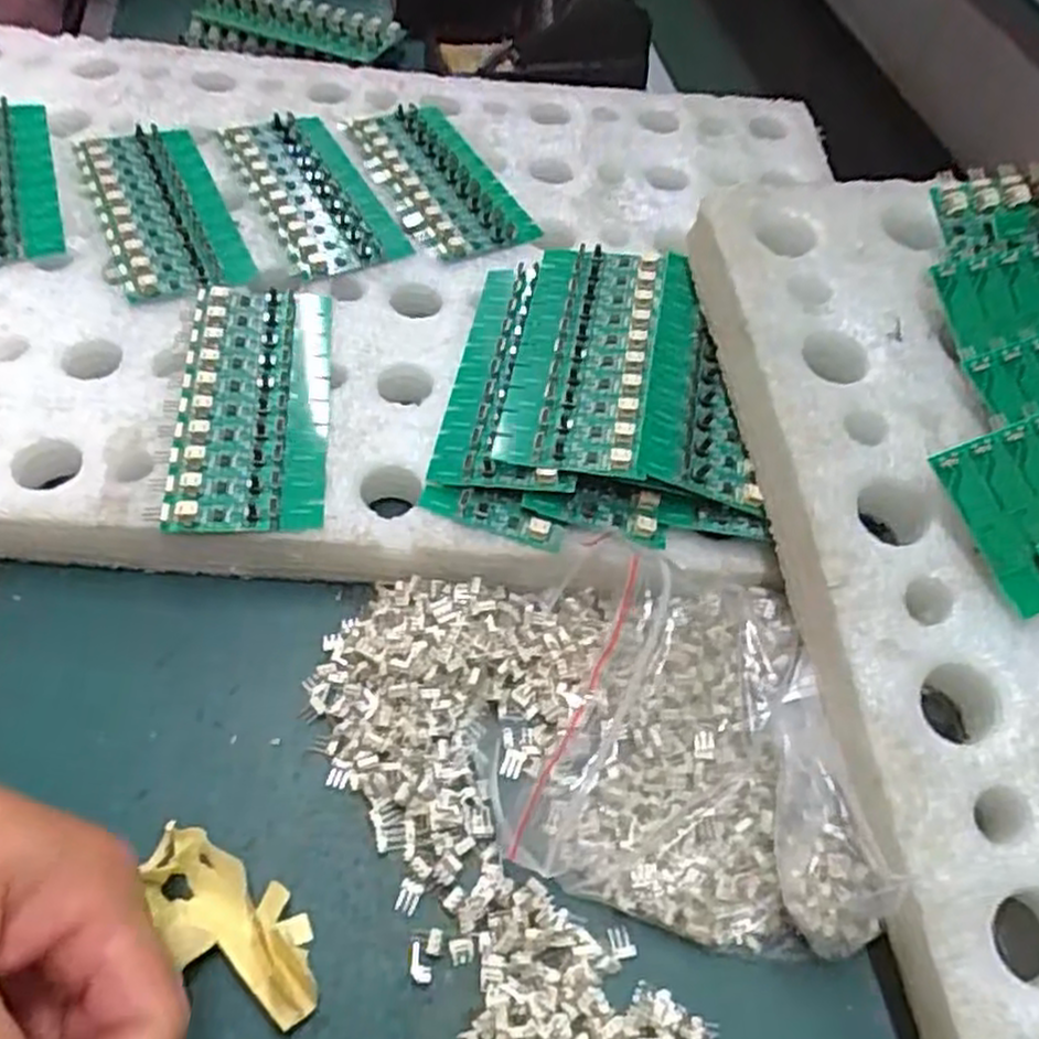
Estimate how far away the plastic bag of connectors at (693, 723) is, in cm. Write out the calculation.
Edges: (493, 733), (899, 891)
True size ≈ 16.2 cm
Apparent size = sqrt((899 - 493)^2 + (891 - 733)^2) = 436 px
Focal length ≈ 830 px
Depth = focal length * true size / apparent size = 830 * 16.2 / 436 = 30.8 cm
